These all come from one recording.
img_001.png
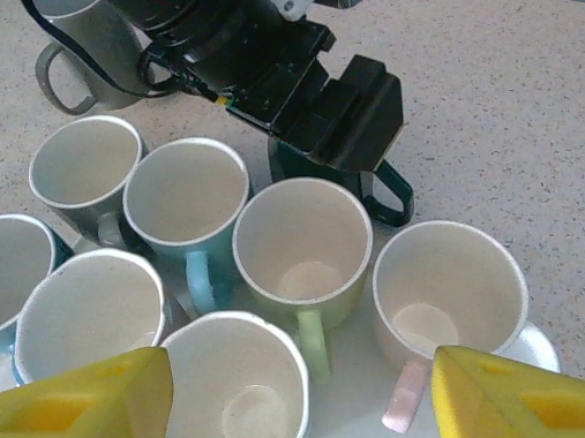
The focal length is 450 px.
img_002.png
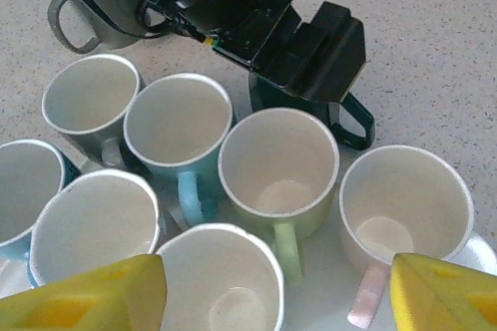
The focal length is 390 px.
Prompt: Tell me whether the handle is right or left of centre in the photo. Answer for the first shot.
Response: right

